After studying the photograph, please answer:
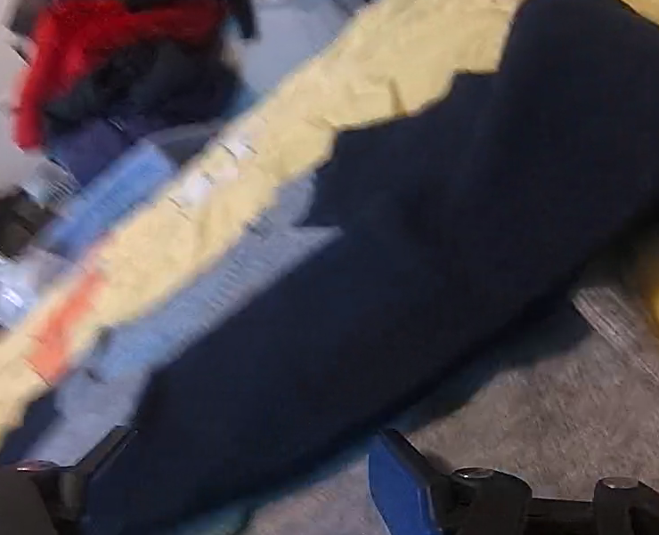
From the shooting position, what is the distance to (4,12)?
2.191 metres

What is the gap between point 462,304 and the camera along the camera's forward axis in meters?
0.178

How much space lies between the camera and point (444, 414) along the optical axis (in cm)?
16.5

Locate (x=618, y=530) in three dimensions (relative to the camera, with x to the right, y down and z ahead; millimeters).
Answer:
(38, 33, 75)

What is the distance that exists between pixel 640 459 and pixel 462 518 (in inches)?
1.89

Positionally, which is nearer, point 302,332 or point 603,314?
point 603,314

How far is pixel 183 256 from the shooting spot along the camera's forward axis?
42.9cm

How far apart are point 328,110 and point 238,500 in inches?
11.28

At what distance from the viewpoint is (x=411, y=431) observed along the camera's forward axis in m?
0.169

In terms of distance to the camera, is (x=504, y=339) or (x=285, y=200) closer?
(x=504, y=339)

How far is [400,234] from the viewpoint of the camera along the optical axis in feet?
0.709

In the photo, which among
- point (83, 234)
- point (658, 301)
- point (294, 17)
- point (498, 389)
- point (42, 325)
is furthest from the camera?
point (294, 17)

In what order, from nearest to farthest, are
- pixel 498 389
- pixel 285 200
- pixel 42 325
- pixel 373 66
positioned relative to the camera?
pixel 498 389 < pixel 285 200 < pixel 373 66 < pixel 42 325

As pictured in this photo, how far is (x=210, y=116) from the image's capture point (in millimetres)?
1677

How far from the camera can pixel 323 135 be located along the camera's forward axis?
394 millimetres

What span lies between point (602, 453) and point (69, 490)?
0.327 feet

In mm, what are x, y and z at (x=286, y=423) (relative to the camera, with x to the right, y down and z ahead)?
(-13, 47, 197)

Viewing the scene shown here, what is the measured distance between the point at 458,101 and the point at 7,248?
244.6cm

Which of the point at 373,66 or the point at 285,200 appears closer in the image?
the point at 285,200

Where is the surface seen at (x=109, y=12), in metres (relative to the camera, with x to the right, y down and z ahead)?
(-0.570, -0.684, 1.606)

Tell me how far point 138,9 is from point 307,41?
469 mm

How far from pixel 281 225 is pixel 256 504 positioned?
0.562 ft

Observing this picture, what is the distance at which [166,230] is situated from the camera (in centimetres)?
50.9
